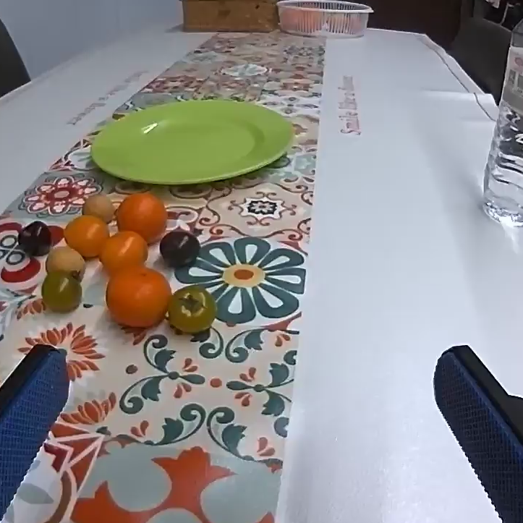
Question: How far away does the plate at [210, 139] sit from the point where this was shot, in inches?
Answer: 19.6

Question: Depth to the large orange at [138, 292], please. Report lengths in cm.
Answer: 25.3

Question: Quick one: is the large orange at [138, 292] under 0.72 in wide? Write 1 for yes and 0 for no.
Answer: 0

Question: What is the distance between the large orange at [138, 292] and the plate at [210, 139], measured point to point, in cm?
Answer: 27.9

